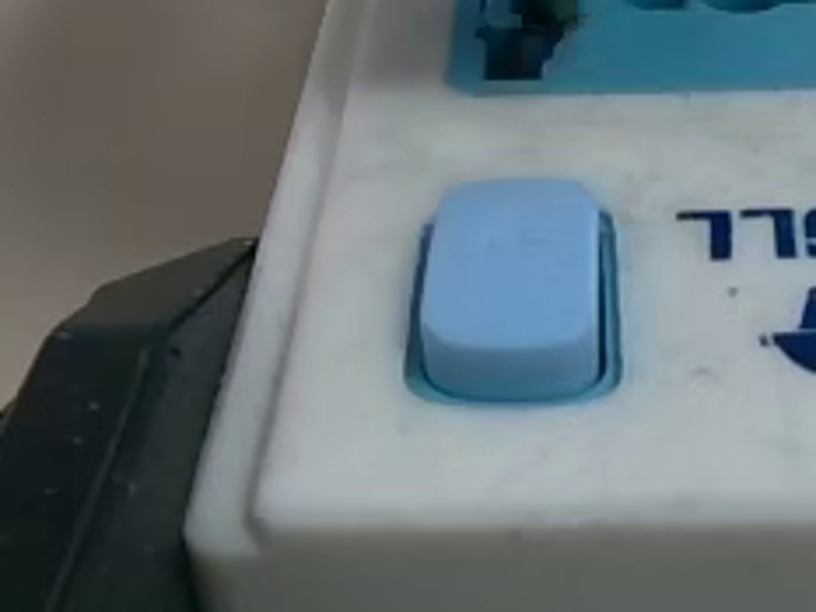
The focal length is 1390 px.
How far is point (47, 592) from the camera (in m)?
0.062
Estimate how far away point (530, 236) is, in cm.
8.8
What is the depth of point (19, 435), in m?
0.073
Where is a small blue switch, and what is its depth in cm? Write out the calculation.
Position in the image: (509, 312)
Edge pixels: (418, 292), (607, 292)
Size in pixels = 607 - 418 = 189 px
Physical size ≈ 1.1 cm
Depth = focal length · physical size / size in pixels = 1390 · 1.1 / 189 = 8.1 cm
